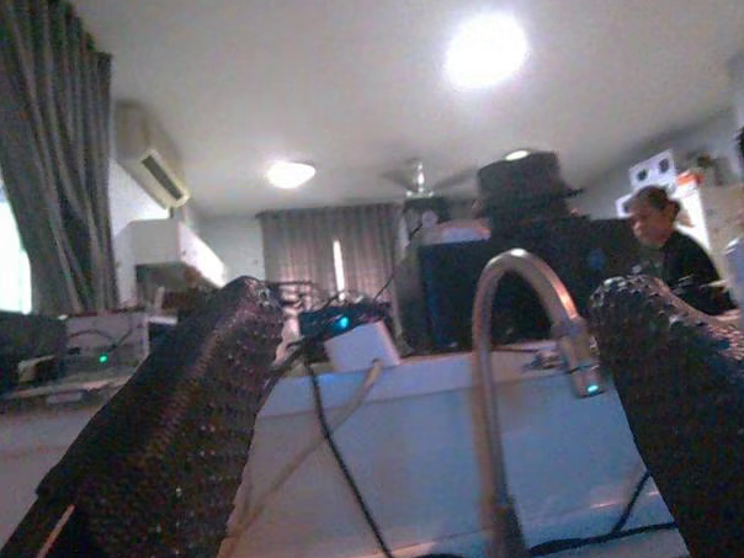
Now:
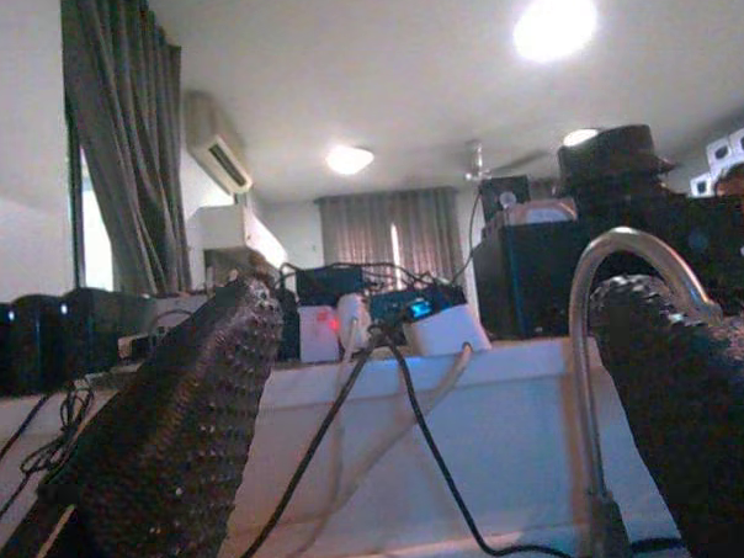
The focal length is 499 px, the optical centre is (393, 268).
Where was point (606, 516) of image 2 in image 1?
[508, 523]
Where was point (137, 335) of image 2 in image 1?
[44, 357]
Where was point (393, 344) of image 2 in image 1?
[307, 361]
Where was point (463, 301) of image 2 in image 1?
[379, 318]
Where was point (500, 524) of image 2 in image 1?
[408, 535]
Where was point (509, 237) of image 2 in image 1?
[426, 256]
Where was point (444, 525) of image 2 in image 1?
[355, 539]
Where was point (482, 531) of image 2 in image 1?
[391, 544]
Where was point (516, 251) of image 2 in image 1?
[432, 270]
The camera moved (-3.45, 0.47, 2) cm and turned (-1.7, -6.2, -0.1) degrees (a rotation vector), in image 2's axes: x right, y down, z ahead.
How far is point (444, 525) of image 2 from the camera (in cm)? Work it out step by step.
In image 1: (355, 539)
Lens distortion: small
With the camera's turn undone = (355, 539) rotated by (1.7, 6.2, 0.1) degrees = (409, 519)
Disparity in x = 409 - 444 = -35 px
Pixels from centre = 409 - 393 = 16 px
Depth = (focal length * move right - pixels from centre * move ahead) / disparity = (499 * (-3.45) - 16 * 2) / (-35) = (-1721.55 - 32) / (-35) = -1753.55 / (-35) = 50.1 cm
